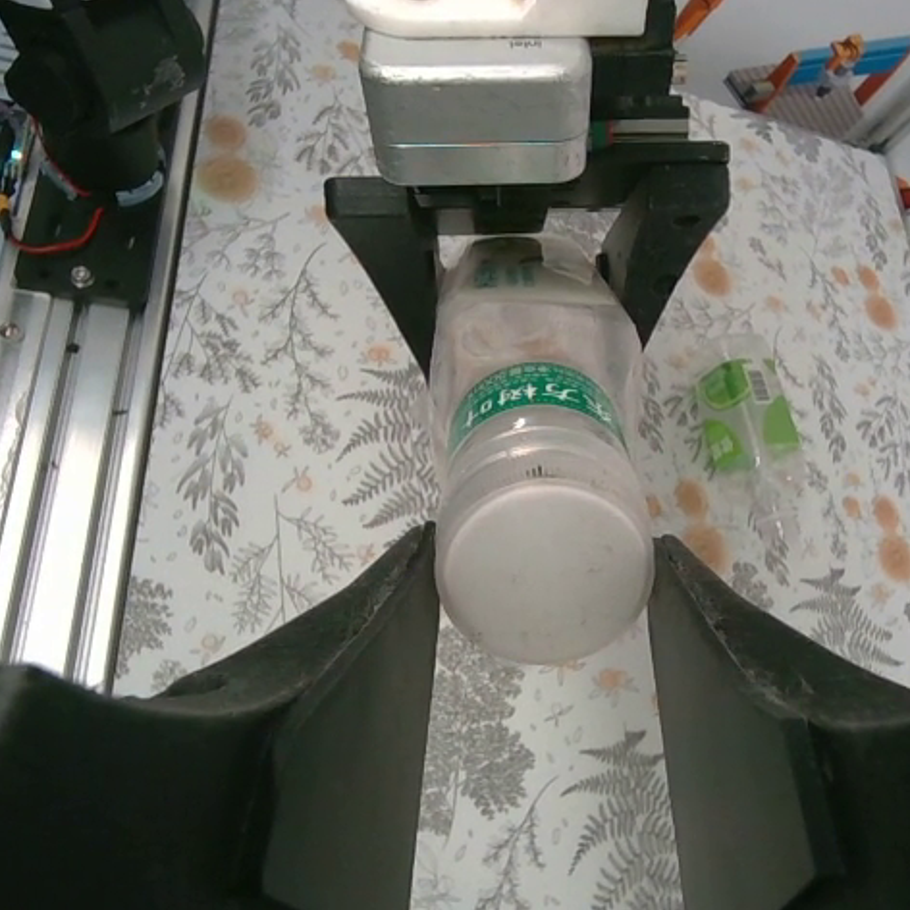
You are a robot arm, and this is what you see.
If you scatter-plot the objects' pixel coordinates on matplotlib's default y-up axes without inverting them, which of the green label @ 536,382 or the white cap @ 544,546 is plotted higher?
The white cap
Does a band rising from the image's bottom edge touch the white cap @ 544,546 before it touches the green label @ 536,382?
Yes
